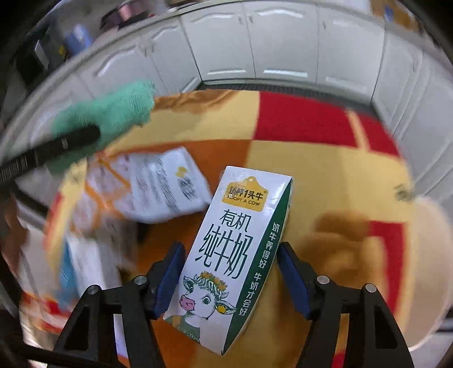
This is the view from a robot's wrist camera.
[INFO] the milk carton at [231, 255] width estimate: 47 millimetres.
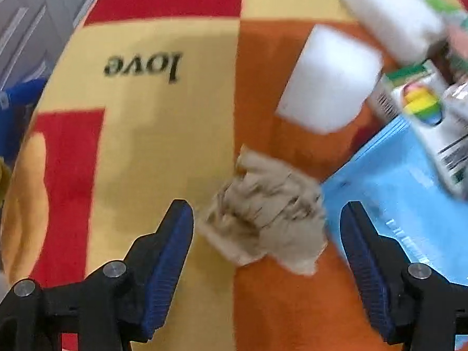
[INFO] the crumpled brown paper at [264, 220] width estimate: 55 millimetres.
